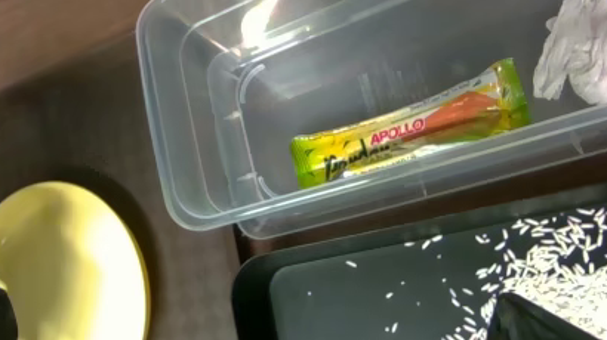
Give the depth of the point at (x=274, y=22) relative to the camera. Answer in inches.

The point at (x=274, y=22) sits about 12.2 inches away.

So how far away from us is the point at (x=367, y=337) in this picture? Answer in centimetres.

Around 29.7 centimetres.

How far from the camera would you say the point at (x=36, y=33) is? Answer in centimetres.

Its depth is about 41.4 centimetres.

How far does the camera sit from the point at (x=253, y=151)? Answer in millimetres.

334 millimetres, roughly.

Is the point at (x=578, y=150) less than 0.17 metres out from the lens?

No

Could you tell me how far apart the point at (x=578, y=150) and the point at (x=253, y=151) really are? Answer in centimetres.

Roughly 19.1 centimetres.

